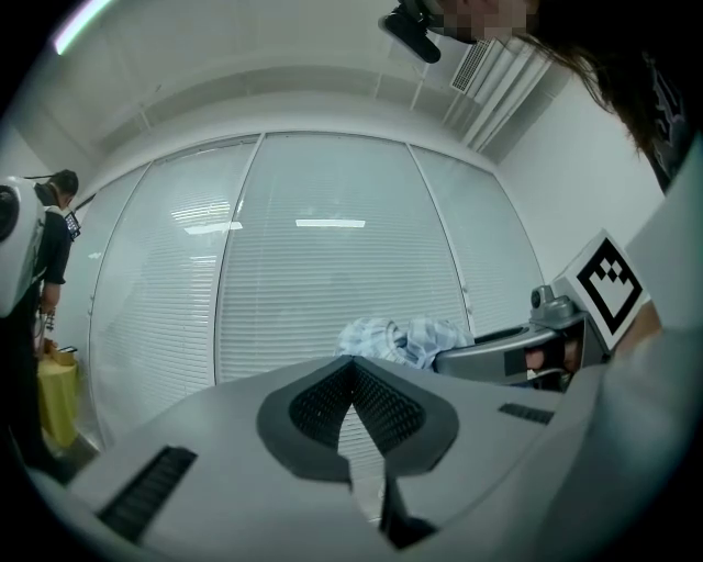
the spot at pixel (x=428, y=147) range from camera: 1.130 m.
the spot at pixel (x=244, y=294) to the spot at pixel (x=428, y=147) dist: 1.701 m.
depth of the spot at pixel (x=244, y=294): 0.560 m.
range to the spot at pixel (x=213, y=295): 0.529 m.
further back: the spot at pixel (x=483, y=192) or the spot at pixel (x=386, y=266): The spot at pixel (x=483, y=192).
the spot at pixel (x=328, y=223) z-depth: 0.717 m.
